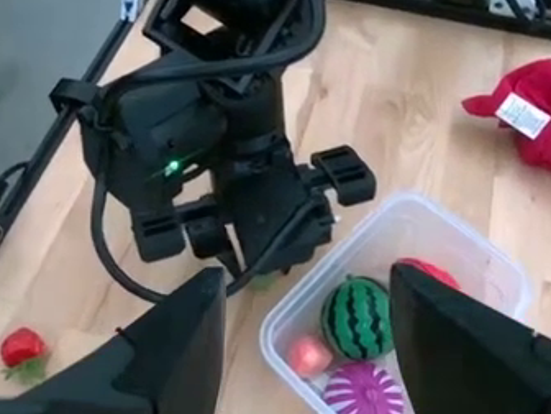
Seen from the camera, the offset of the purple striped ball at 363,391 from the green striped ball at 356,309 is 0 centimeters to the right, 5 centimeters down and 1 centimeter back.
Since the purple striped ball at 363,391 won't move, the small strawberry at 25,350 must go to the right in the image to meet it.
